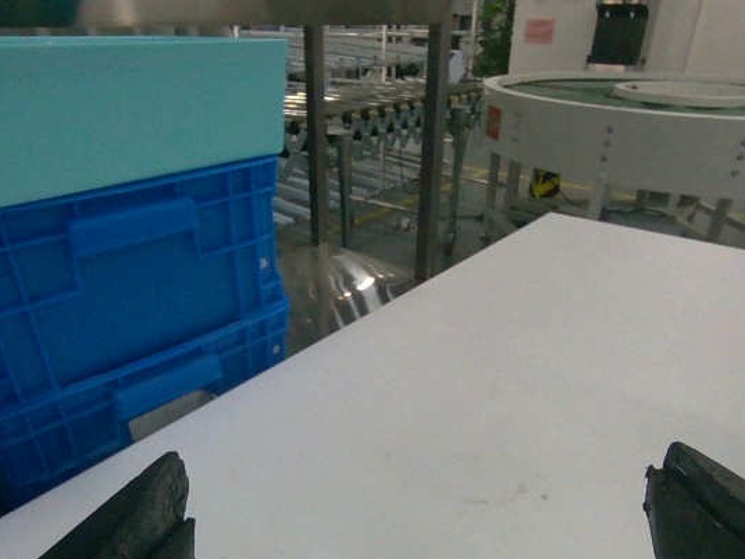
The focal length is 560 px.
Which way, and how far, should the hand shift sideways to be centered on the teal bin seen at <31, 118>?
The left/right gap between the gripper fingers and the teal bin seen at <31, 118> measures 24.3 cm left.
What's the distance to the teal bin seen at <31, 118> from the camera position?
The z-distance from the camera to the teal bin seen at <31, 118> is 38.5 cm.
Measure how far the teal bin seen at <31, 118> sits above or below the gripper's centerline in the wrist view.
Aligning the fingers with the teal bin seen at <31, 118>, as seen in the wrist camera, takes a vertical move of 1.0 cm up.
